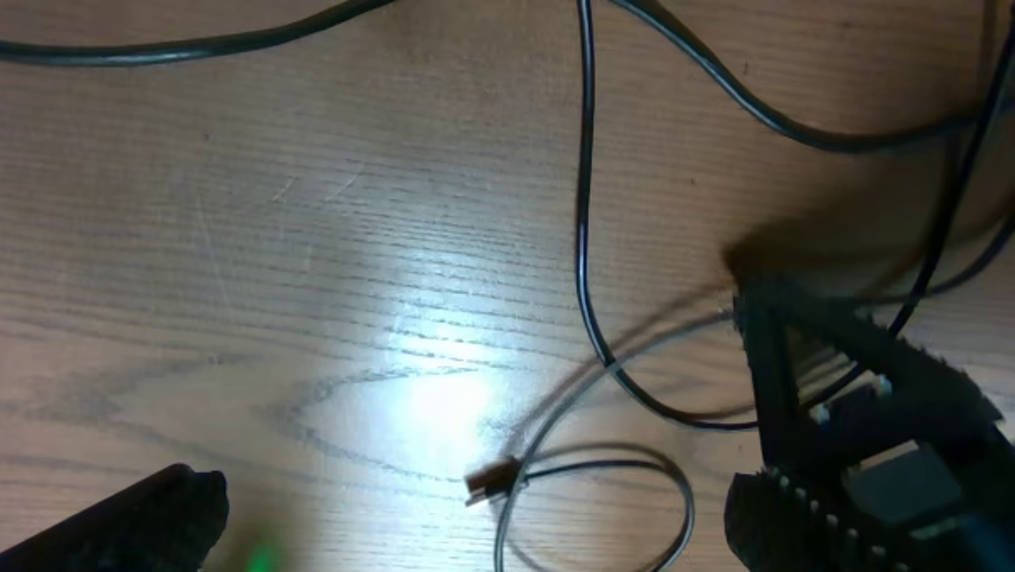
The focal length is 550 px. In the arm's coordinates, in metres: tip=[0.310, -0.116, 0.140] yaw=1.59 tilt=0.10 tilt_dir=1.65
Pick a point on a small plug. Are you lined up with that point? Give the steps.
Small plug: at (488, 481)
Going straight down, the gripper lands at: (442, 229)
Error right in the image ~ 0.022 m
Error up in the image ~ -0.145 m
Image right, in the arm's axes = (cos(yaw), sin(yaw)) = (cos(1.59), sin(1.59)) = (-0.019, 1.000)
Image up, in the arm's axes = (-sin(yaw), cos(yaw)) = (-1.000, -0.019)
Move = error right * image right + error up * image up = 0.022 * (-0.019, 1.000) + (-0.145) * (-1.000, -0.019) = (0.145, 0.025) m
Goal = tip + move = (0.310, -0.116) + (0.145, 0.025) = (0.455, -0.091) m
Distance to move = sqrt(0.145**2 + 0.025**2) = 0.147 m
Lined up (within 0.02 m)? 0.147 >= 0.02, so no
